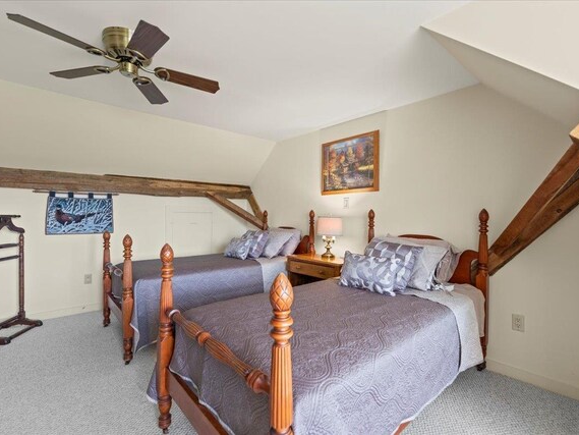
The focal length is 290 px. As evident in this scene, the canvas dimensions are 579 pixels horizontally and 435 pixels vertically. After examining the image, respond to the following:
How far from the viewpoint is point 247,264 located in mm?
3284

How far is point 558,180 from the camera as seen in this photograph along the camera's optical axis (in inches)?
66.3

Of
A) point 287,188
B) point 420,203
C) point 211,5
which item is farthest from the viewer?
point 287,188

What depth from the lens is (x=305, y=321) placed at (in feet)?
5.04

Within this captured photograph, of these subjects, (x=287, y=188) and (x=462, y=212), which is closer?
(x=462, y=212)

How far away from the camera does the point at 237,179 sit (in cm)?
495

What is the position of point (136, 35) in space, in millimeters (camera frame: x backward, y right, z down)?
(-1488, -761, -913)

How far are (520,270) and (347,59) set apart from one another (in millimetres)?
2011

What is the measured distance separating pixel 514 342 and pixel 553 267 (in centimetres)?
64

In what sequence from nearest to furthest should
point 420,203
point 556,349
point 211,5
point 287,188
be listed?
point 211,5 < point 556,349 < point 420,203 < point 287,188

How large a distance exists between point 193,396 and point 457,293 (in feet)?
5.97

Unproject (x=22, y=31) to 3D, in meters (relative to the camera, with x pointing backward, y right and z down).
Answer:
(-1.80, -1.59, -1.11)

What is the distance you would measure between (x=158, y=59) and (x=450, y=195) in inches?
101

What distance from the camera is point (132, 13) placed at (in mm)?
1617

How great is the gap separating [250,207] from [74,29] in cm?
359

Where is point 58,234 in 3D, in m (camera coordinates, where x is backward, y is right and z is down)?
(-3.66, -2.81, 0.21)

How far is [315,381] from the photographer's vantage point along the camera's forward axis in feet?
3.38

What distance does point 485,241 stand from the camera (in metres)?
2.23

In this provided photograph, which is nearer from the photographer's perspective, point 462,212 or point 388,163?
point 462,212

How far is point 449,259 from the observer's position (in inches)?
92.9

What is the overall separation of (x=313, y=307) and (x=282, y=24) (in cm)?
166

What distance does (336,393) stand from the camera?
1035 millimetres
